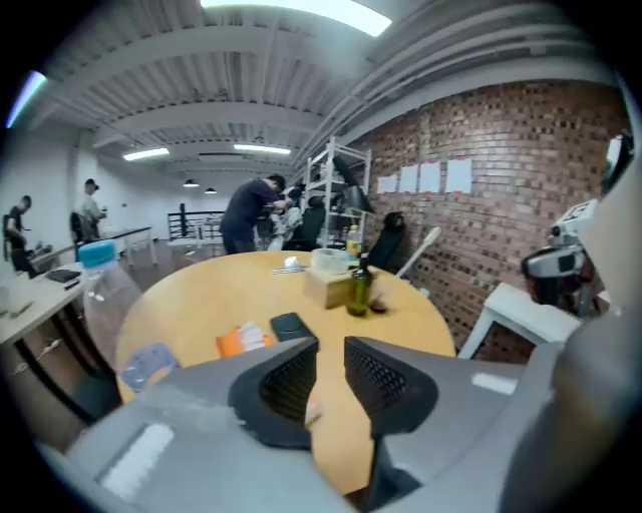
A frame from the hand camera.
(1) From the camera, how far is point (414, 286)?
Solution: around 1.456 m
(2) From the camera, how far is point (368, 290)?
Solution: around 0.371 m
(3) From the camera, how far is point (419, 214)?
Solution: around 1.359 m
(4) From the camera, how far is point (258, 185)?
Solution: around 1.325 m
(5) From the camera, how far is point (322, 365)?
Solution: around 0.244 m
